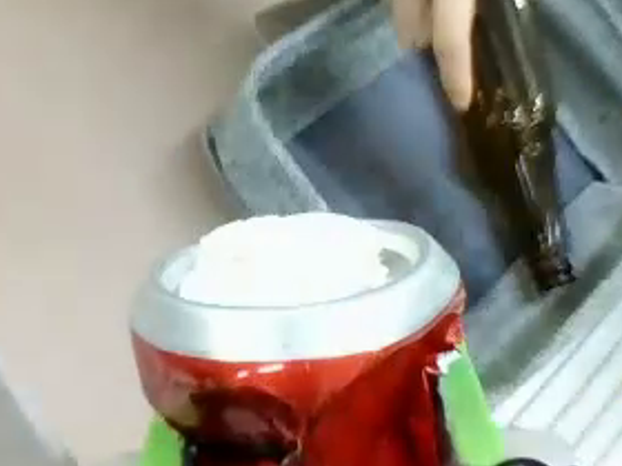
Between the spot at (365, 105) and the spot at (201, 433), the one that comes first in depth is the spot at (201, 433).
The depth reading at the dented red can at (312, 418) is 11.1 centimetres.
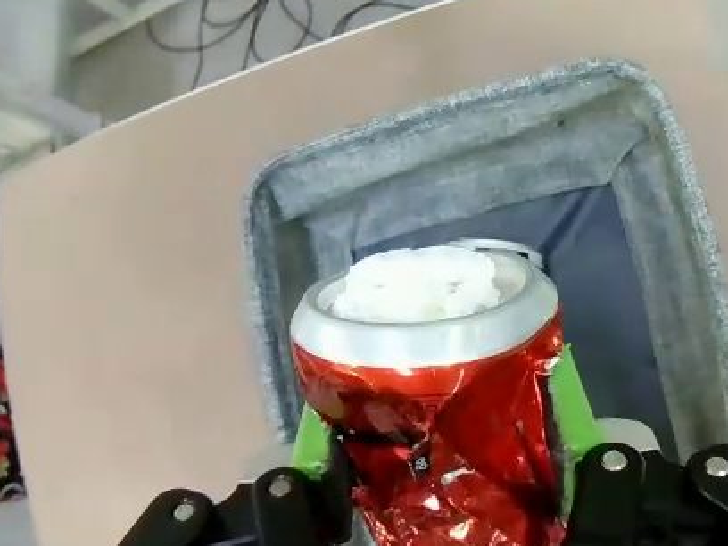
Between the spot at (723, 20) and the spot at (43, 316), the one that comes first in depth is the spot at (43, 316).
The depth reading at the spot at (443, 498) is 12.0 centimetres.
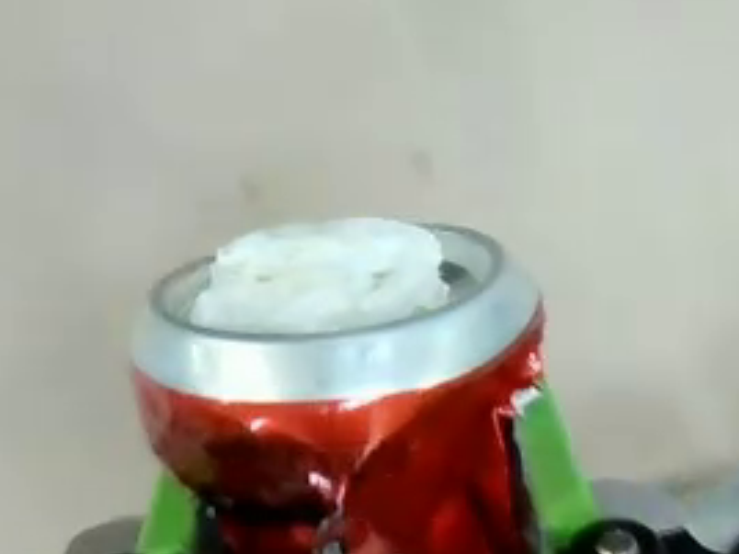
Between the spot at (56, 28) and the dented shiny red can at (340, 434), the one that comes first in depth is the dented shiny red can at (340, 434).
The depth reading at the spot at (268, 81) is 33.4 centimetres.
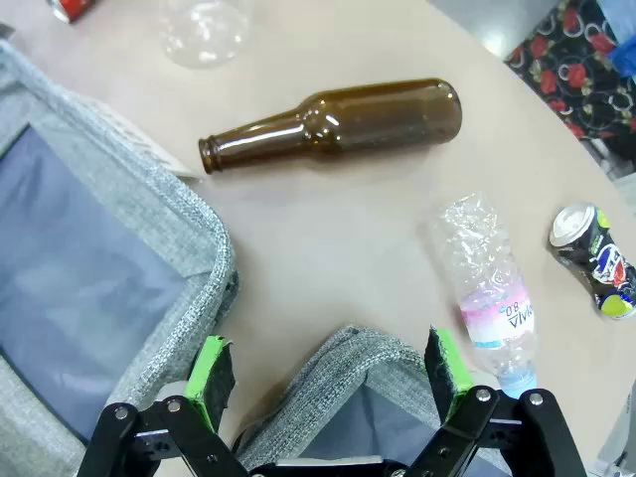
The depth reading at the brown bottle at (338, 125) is 22.8 centimetres.
